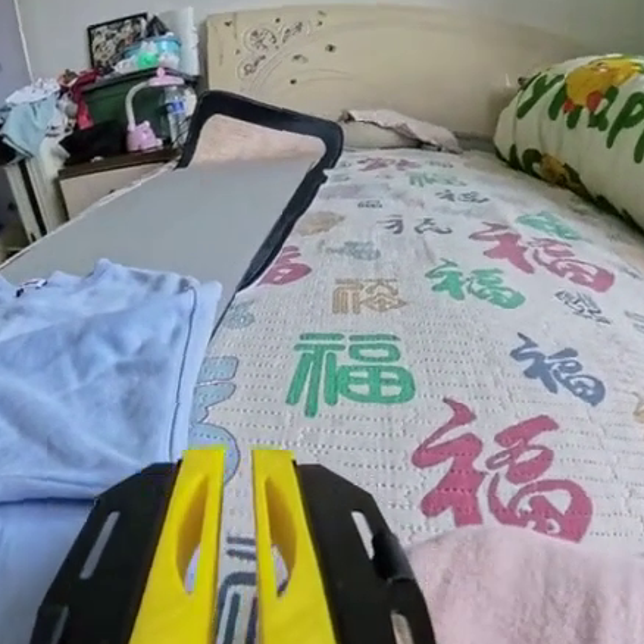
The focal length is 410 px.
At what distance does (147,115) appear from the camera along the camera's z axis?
1788mm

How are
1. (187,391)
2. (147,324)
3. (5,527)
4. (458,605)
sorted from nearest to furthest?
1. (458,605)
2. (5,527)
3. (187,391)
4. (147,324)

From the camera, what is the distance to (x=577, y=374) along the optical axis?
1.178ft

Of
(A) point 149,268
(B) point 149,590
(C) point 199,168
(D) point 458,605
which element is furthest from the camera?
(C) point 199,168

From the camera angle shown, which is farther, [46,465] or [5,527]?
[46,465]

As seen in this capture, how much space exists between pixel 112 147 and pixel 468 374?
1.99 meters

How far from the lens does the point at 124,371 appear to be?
1.046ft

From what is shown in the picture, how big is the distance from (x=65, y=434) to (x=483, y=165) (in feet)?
5.03

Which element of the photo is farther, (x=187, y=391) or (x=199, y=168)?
(x=199, y=168)

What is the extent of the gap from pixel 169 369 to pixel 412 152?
147.8 centimetres

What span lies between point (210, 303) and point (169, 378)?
128 millimetres

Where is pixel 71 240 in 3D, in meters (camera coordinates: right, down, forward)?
(-0.480, -0.192, 0.738)

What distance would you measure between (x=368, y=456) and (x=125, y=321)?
27.6cm

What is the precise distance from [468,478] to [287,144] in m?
1.46

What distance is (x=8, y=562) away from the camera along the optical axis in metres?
0.16

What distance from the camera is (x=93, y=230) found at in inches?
30.89

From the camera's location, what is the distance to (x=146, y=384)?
0.30m

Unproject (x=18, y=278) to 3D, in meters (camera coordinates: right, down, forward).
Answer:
(-0.494, -0.108, 0.585)

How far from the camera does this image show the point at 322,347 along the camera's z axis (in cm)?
38.3

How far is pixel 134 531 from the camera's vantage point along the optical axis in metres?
0.07

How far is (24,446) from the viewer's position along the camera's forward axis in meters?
0.24

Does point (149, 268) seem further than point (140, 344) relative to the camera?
Yes

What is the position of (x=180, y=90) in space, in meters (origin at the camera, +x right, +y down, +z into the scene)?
(-0.588, -1.126, 1.791)
